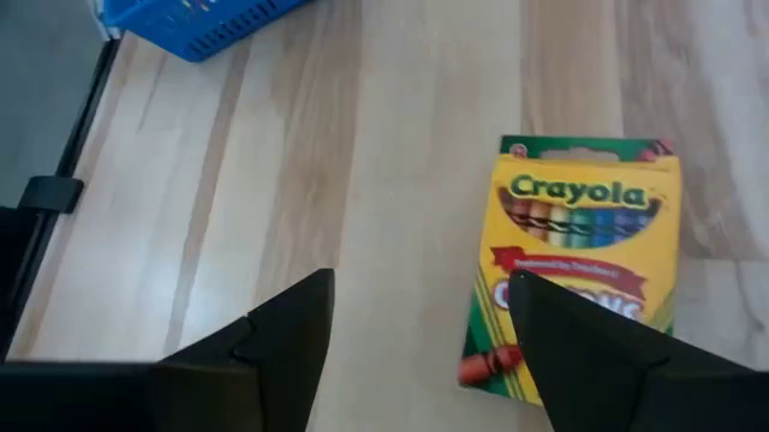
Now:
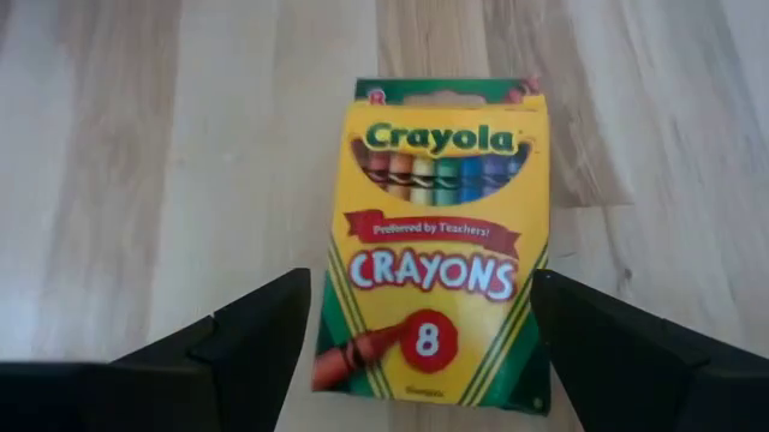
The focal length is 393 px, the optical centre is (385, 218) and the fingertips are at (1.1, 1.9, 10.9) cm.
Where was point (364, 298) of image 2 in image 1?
[505, 317]
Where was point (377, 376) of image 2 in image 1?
[513, 381]
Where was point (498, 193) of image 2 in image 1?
[627, 242]
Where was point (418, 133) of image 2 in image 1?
[557, 186]
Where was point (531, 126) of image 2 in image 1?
[663, 185]
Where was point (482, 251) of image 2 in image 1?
[610, 290]
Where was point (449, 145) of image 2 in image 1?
[584, 197]
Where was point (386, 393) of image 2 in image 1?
[519, 395]
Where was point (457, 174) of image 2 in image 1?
[590, 222]
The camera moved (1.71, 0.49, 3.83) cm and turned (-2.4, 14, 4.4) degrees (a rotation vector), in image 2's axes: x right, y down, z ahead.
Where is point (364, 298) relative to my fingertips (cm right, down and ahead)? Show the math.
Match in image 1: (505, 317)
Lens distortion: small
Without the rotation = (505, 317) rotated by (2.4, -14, -4.4) degrees = (411, 290)
Parallax in x = 411 - 364 = 47 px
Pixels from centre = 411 - 385 = 26 px
Depth = (focal length × move right - pixels from centre × move ahead) / parallax = (393 × 1.71 - 26 × 3.83) / 47 = (672.03 - 99.58) / 47 = 572.45 / 47 = 12.2 cm
Right of the camera = (x - centre x) × depth / focal length = (364 - 385) × 12.2 / 393 = -0.7 cm
Down from the camera = (y - centre y) × depth / focal length = (298 - 218) × 12.2 / 393 = 2.5 cm
From the fingertips = (right, down, depth) - fingertips = (-0.7, 2.5, 12.2) - (1.1, 1.9, 10.9) = (-1.8, 0.6, 1.3) cm
Between the fingers? maybe
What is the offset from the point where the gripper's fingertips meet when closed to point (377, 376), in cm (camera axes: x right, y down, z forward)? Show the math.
Match in image 1: (513, 381)
Lens distortion: small
Without the rotation = (513, 381) rotated by (2.4, -14, -4.4) degrees = (422, 348)
Parallax in x = 422 - 377 = 45 px
Pixels from centre = 422 - 385 = 37 px
Depth = (focal length × move right - pixels from centre × move ahead) / parallax = (393 × 1.71 - 37 × 3.83) / 45 = (672.03 - 141.71) / 45 = 530.32 / 45 = 11.8 cm
Right of the camera = (x - centre x) × depth / focal length = (377 - 385) × 11.8 / 393 = -0.2 cm
Down from the camera = (y - centre y) × depth / focal length = (376 - 218) × 11.8 / 393 = 4.7 cm
From the fingertips = (right, down, depth) - fingertips = (-0.2, 4.7, 11.8) - (1.1, 1.9, 10.9) = (-1.3, 2.8, 0.9) cm
Between the fingers? no
